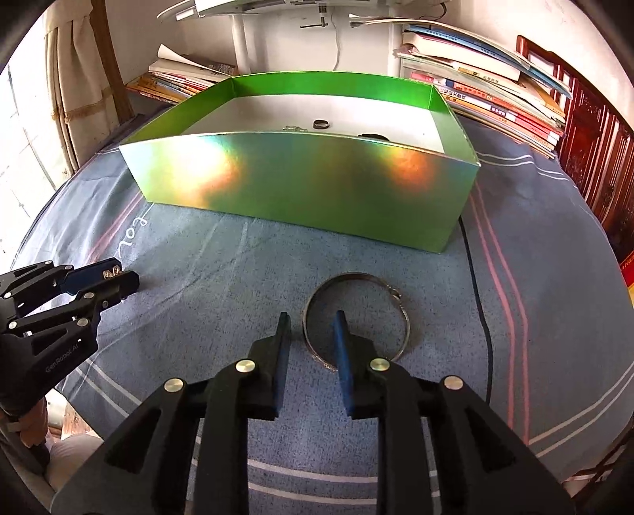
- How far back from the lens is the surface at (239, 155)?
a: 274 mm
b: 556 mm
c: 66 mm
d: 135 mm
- d
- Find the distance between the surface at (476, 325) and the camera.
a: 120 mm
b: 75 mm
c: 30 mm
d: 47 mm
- a
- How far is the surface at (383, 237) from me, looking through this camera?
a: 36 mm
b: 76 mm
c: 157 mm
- c
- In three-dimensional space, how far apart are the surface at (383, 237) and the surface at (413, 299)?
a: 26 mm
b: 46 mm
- b
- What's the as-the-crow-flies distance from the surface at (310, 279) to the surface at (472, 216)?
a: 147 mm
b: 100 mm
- a
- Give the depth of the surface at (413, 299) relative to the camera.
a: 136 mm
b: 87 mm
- a
